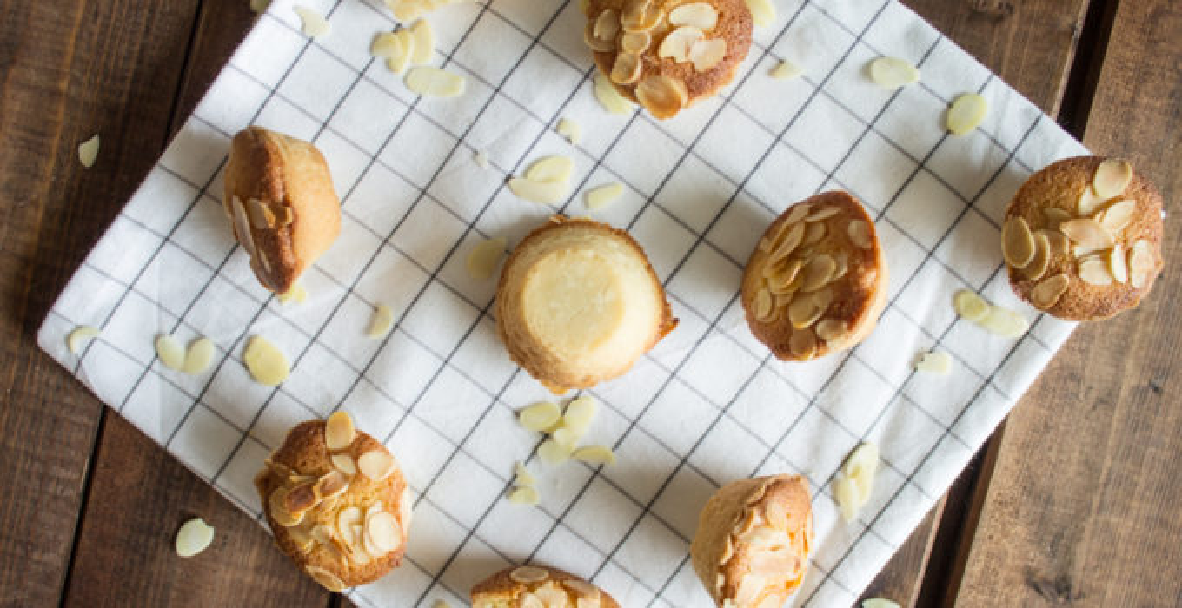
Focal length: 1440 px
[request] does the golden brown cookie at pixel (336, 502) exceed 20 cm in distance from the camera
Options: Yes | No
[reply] Yes
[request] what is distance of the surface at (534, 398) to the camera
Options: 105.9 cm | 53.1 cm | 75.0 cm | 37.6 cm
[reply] 53.1 cm
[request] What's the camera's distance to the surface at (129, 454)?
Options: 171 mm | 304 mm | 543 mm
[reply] 543 mm
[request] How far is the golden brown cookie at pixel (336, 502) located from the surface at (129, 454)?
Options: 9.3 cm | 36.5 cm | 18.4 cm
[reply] 9.3 cm
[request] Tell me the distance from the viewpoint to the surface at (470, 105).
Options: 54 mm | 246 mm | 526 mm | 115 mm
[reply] 526 mm
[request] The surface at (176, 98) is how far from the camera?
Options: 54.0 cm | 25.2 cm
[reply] 54.0 cm
